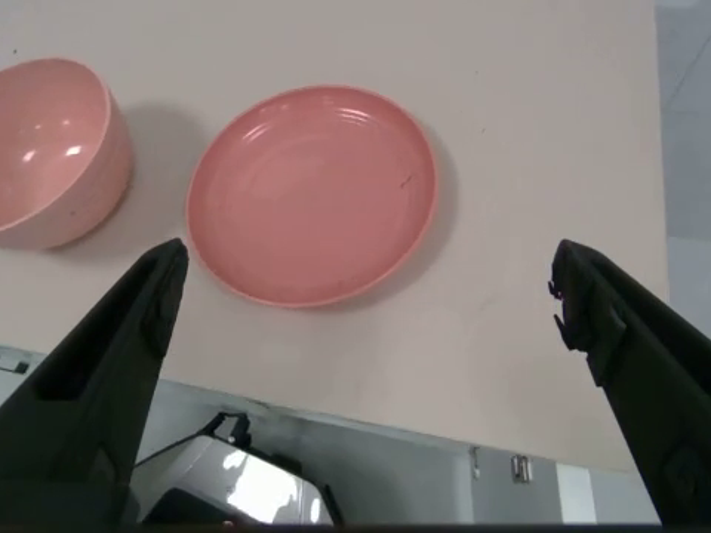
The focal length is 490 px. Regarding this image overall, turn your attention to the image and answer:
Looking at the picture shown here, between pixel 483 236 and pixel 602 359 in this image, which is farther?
pixel 483 236

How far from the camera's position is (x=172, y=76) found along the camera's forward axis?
40.4 cm

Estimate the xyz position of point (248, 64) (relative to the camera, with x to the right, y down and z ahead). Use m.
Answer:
(-0.090, -0.167, 0.395)

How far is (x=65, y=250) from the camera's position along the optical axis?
13.70 inches

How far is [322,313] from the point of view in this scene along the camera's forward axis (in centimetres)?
29.6

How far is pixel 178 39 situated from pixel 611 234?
0.384 m

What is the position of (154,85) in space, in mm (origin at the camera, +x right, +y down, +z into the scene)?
(-172, -155, 403)

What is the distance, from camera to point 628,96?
0.324m

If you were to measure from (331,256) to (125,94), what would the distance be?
0.819 feet

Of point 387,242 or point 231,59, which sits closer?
point 387,242

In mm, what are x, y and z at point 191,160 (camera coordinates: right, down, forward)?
(-126, -81, 363)

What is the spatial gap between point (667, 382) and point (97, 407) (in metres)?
0.094

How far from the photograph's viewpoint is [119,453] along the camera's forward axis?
83 millimetres

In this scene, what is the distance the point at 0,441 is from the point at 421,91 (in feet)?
1.119

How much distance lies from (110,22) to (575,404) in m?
0.506

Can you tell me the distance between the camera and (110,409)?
80mm

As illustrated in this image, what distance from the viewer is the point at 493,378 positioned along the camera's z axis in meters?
0.265

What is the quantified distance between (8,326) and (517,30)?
43.1cm

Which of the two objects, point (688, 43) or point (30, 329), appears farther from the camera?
point (688, 43)

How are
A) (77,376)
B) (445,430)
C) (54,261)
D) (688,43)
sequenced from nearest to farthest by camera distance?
1. (77,376)
2. (445,430)
3. (54,261)
4. (688,43)

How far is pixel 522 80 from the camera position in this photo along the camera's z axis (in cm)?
34.4

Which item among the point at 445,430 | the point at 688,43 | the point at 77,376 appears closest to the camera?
the point at 77,376

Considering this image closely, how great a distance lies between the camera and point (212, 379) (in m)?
0.290
